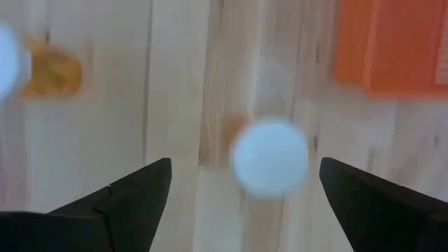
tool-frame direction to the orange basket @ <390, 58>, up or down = up
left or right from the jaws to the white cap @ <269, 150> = right
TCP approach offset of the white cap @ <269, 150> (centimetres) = 1.8
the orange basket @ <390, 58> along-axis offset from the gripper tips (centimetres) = 10.5
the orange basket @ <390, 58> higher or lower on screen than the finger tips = higher
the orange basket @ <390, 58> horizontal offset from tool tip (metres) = 0.131 right
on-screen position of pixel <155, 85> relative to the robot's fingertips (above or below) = above
